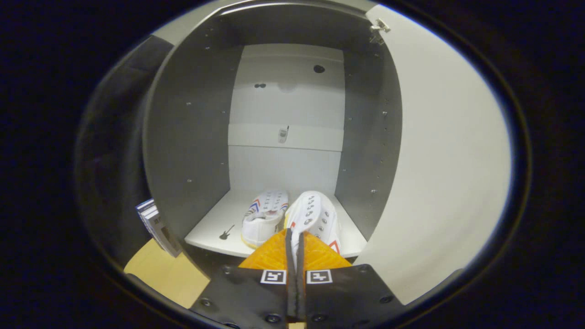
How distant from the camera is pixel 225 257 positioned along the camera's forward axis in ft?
1.116

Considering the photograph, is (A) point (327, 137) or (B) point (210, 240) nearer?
(B) point (210, 240)

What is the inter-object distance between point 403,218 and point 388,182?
84 millimetres

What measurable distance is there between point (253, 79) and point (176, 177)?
388 mm

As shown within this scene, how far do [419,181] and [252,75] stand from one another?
0.510m

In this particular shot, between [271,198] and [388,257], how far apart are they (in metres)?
0.283

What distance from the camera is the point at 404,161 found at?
0.152 m

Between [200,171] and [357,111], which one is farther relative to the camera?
[357,111]

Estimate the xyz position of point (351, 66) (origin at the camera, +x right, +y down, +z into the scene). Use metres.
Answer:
(0.163, -0.356, 0.317)

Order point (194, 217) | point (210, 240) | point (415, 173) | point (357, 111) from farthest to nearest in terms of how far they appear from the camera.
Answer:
1. point (357, 111)
2. point (194, 217)
3. point (210, 240)
4. point (415, 173)

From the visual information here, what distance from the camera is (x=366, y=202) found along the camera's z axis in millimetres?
272

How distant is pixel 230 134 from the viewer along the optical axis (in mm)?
408

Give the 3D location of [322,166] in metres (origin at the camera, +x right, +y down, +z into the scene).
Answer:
(0.080, -0.015, 0.448)

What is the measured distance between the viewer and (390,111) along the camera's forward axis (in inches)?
7.80

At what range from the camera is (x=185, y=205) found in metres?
0.214

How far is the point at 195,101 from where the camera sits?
20.9 centimetres

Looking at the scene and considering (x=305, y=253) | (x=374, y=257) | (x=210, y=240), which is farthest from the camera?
(x=210, y=240)

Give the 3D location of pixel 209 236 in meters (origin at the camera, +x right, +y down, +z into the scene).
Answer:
(-0.160, 0.141, 0.217)

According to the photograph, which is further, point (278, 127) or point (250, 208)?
point (278, 127)

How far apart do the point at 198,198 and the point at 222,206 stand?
84mm

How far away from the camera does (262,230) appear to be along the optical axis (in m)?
0.209

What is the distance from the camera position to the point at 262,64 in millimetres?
357

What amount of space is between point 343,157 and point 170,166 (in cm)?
42.1
